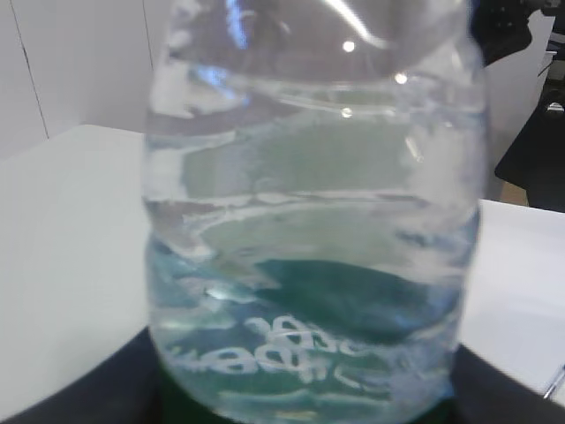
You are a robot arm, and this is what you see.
<question>Looking at this photo, what's the depth of pixel [54, 301] (centimetres)?</question>
<answer>It's about 54.8 cm away.</answer>
<question>Of pixel [526, 84] and pixel [536, 229], is the latter farther from the camera? Yes or no?</question>
<answer>no</answer>
<question>How far from pixel [95, 218] is pixel [122, 329] (centimetres)?</question>
<answer>It comes to 26.4 cm.</answer>
<question>For this photo, is pixel [95, 218] or pixel [122, 329] closer to the camera?</question>
<answer>Pixel [122, 329] is closest.</answer>
